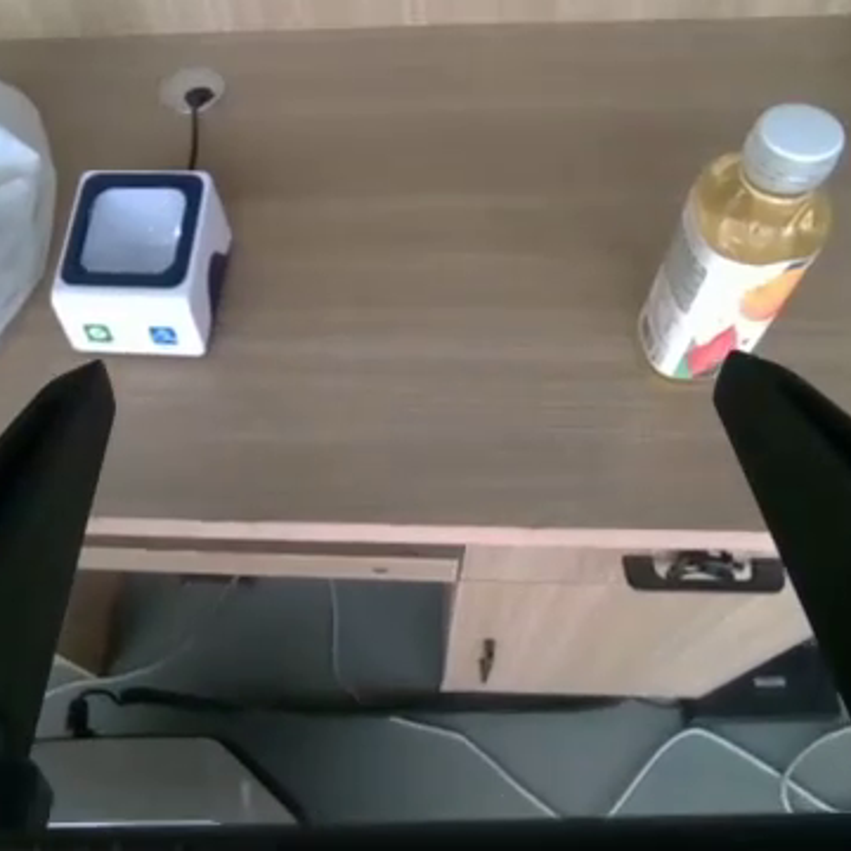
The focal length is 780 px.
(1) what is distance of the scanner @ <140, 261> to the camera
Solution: 50.1 cm
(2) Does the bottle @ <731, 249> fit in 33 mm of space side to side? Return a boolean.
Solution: false
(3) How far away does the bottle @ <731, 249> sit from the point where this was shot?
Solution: 39.2 cm
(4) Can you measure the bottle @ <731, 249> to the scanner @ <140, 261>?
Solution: 34.7 cm
